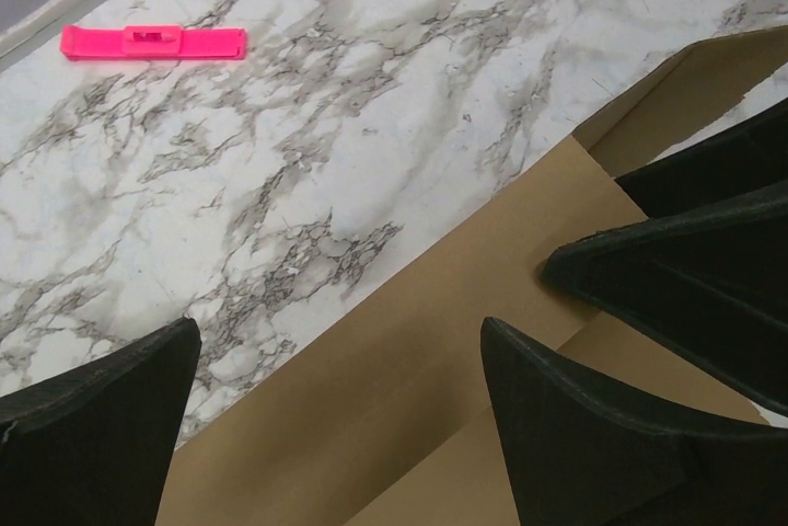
Operator: depth of the box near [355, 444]
Robot: Around 169 millimeters.
Operator: Where does the box sit laterally compared with the fingertips?
Robot: Right: 5 millimeters.
